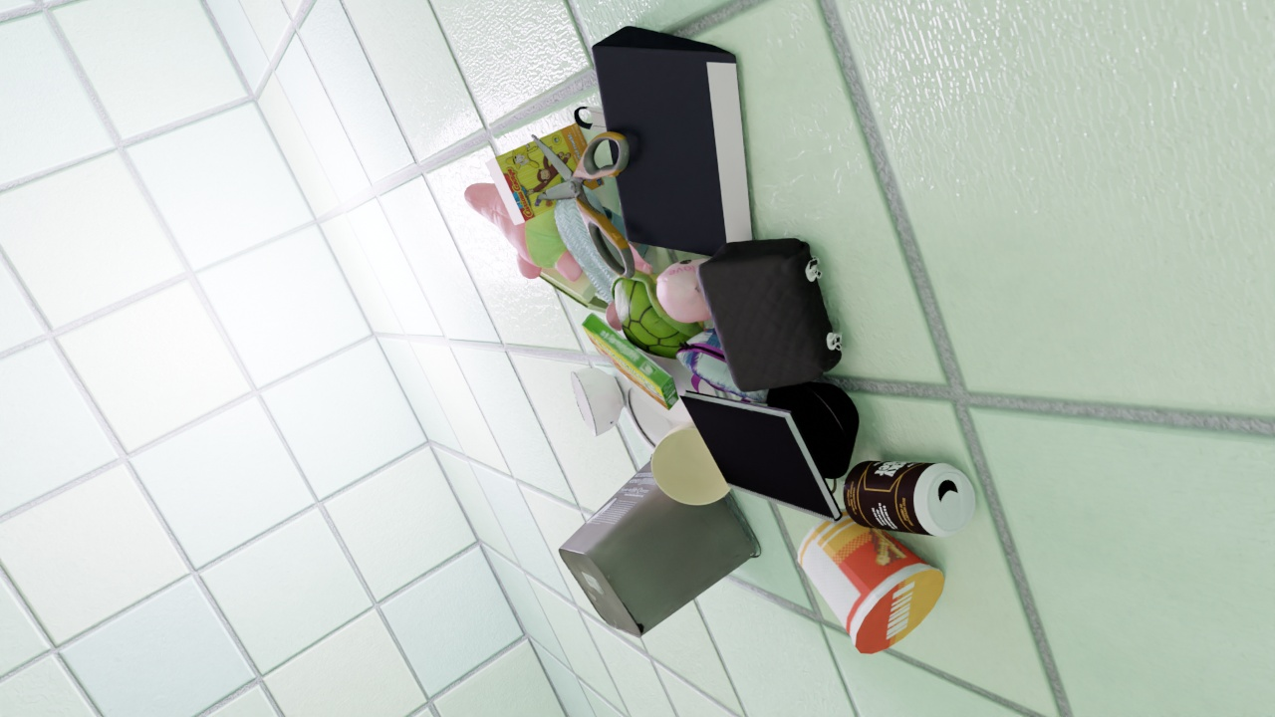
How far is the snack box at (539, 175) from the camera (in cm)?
119.8
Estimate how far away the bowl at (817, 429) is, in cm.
100.1
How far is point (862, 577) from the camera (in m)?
0.974
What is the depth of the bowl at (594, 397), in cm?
149.0
